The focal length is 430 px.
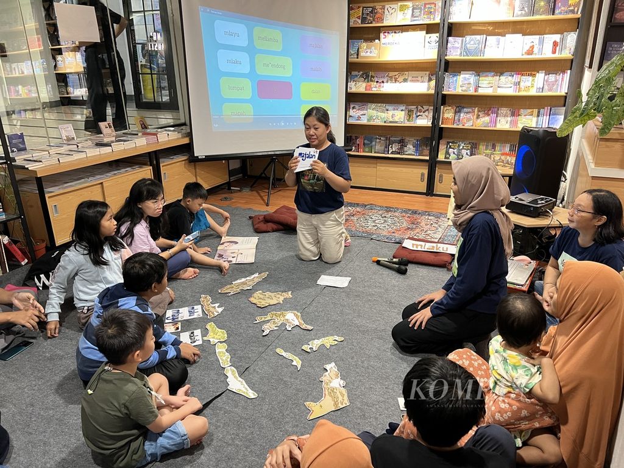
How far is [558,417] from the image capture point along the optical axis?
146 centimetres

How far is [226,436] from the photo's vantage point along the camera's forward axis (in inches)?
70.3

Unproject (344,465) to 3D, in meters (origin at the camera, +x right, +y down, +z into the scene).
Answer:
(0.06, 0.44, 0.82)

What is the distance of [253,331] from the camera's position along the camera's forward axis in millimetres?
2510

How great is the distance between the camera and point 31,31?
3.93 m

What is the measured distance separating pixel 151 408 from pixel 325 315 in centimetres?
133

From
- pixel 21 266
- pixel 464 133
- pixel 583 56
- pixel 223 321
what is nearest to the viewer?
pixel 223 321

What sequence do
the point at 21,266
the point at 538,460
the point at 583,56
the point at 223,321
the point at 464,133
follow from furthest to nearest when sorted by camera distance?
the point at 464,133
the point at 583,56
the point at 21,266
the point at 223,321
the point at 538,460

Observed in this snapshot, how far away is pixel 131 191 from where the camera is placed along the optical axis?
291 cm

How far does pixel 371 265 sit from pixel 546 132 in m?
1.77

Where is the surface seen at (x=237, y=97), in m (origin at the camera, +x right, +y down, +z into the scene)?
(-0.78, -1.44, 4.54)

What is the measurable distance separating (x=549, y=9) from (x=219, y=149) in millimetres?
3680

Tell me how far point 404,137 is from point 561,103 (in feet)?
5.67

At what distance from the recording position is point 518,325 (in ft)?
4.91

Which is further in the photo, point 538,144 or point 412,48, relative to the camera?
point 412,48

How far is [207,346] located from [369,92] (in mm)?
4020

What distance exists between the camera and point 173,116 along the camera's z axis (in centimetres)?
503

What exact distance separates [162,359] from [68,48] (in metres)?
3.55

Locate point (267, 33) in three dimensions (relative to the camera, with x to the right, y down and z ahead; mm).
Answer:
(-467, -2116, 4543)

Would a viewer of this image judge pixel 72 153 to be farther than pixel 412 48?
No

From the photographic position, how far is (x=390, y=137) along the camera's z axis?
546 cm

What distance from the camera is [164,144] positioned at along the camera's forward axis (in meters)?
4.43

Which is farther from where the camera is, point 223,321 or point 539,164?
point 539,164
